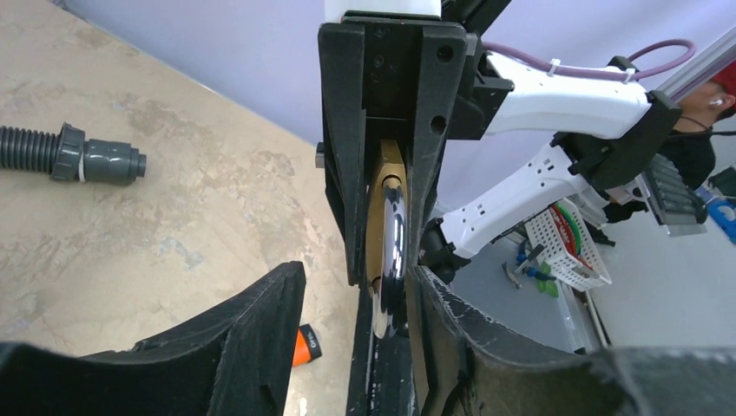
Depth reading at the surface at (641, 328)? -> Close to 2.309 meters.
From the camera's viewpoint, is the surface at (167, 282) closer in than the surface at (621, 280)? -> Yep
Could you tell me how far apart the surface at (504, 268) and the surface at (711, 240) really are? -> Roughly 2.219 meters in a straight line.
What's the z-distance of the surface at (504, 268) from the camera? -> About 0.872 meters from the camera.
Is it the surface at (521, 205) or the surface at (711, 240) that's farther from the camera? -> The surface at (711, 240) is farther.
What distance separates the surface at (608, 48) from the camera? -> 0.642 meters from the camera.
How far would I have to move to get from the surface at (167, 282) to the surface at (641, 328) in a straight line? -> Just about 2.754 meters.
